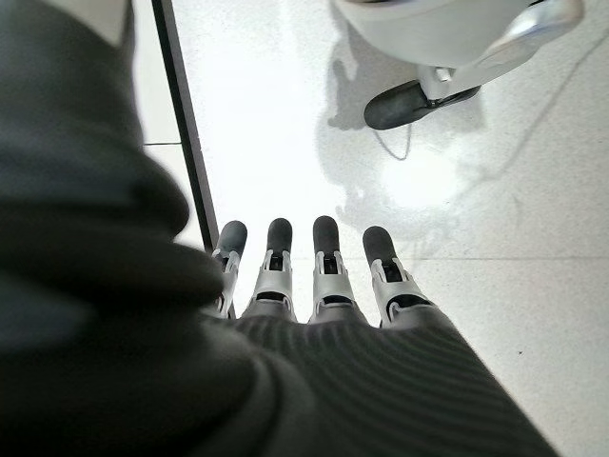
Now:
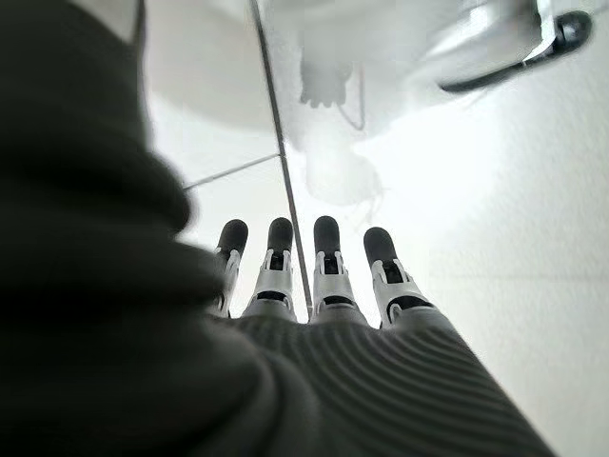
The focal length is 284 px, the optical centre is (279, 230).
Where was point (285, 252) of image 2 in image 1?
on the gripper
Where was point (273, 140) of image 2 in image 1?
[179, 128]
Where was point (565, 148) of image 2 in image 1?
[414, 142]
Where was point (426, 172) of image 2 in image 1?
[309, 162]
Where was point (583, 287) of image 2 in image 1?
[444, 269]
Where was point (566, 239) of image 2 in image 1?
[424, 224]
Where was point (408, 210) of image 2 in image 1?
[297, 196]
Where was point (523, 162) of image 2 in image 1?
[382, 155]
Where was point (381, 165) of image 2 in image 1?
[273, 155]
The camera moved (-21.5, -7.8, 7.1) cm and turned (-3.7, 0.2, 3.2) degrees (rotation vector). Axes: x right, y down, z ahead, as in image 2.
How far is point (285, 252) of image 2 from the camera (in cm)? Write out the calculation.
Same point in image 1: it moves with the camera, so can't triangulate
Depth: about 12.5 cm
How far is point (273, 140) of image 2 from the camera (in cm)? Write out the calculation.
Same point in image 1: (179, 128)
Lens distortion: small
Corrected for the turn = (179, 128) rotated by (3.7, -0.2, -3.2) degrees = (169, 113)
Parallax in x = 169 - 273 = -104 px
Pixels from centre = 169 - 279 = -110 px
Depth = (focal length * move right - pixels from centre * move ahead) / parallax = (284 * (-21.5) - (-110) * 7.1) / (-104) = (-6106 - (-781)) / (-104) = -5325 / (-104) = 51.2 cm
